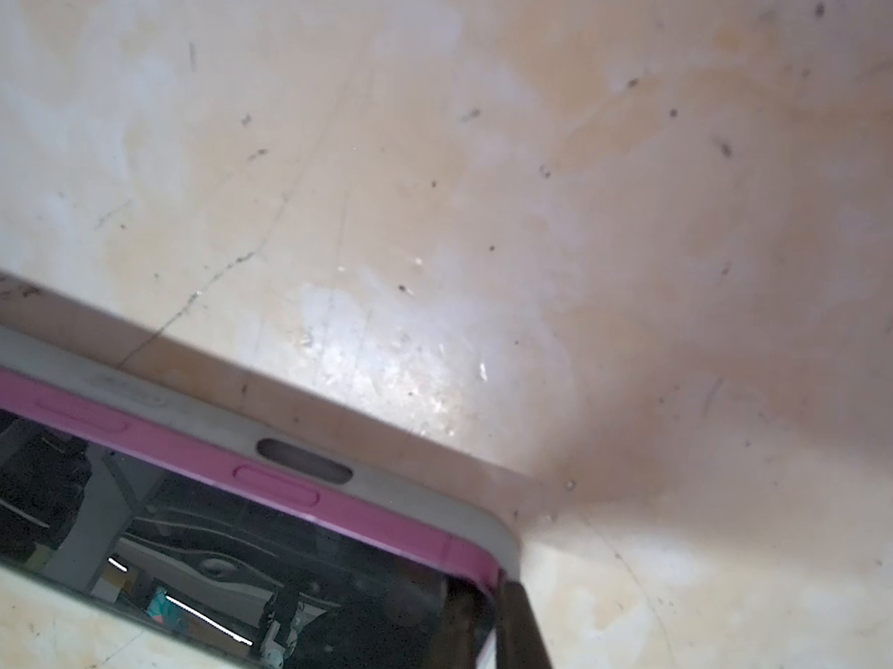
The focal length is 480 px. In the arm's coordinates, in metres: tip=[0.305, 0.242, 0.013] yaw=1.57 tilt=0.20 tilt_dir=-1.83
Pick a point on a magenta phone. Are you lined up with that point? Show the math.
Magenta phone: pixel (264, 548)
Spot straight below the gripper: (492, 557)
Error right in the picture ≈ -0.049 m
Error up in the picture ≈ 0.005 m
Picture right, in the arm's axes = (cos(yaw), sin(yaw)) = (cos(1.57), sin(1.57)) = (0.001, 1.000)
Picture up, in the arm's axes = (-sin(yaw), cos(yaw)) = (-1.000, 0.001)
Move = error right * picture right + error up * picture up = -0.049 * (0.001, 1.000) + 0.005 * (-1.000, 0.001) = (-0.005, -0.049) m
New position = tip + move = (0.305, 0.242) + (-0.005, -0.049) = (0.300, 0.193) m
Length of the move = sqrt((-0.005)^2 + (-0.049)^2) = 0.049 m
Lined up (within 0.02 m)? 0.049 >= 0.02, so no
